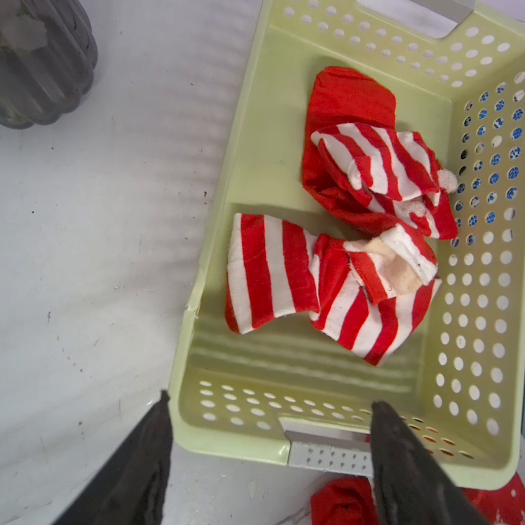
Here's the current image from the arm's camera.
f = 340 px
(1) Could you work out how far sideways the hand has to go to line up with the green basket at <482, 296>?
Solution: Right by 150 mm.
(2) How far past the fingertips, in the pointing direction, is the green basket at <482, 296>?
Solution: 139 mm.
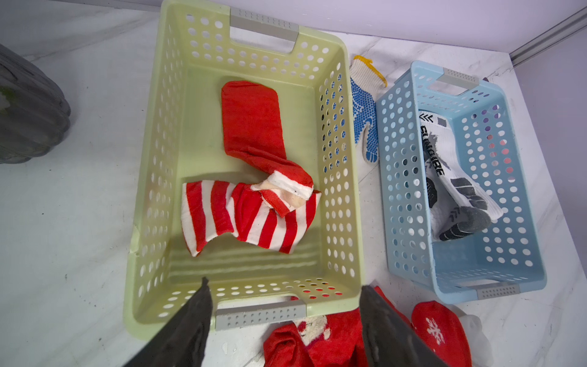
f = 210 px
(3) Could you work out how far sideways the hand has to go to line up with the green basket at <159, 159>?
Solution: Left by 124 mm.
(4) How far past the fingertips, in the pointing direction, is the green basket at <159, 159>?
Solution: 123 mm.
